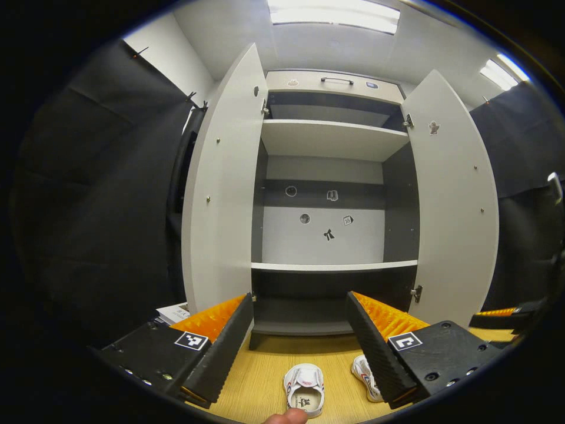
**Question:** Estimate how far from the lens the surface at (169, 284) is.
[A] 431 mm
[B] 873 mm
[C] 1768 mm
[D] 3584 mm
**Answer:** B

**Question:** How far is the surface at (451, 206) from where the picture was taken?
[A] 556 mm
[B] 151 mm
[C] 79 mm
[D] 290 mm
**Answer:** D

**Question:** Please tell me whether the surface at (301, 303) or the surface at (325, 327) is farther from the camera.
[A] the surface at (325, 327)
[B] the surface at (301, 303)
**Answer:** B

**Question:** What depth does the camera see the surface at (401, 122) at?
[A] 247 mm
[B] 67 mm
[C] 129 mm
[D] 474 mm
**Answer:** D

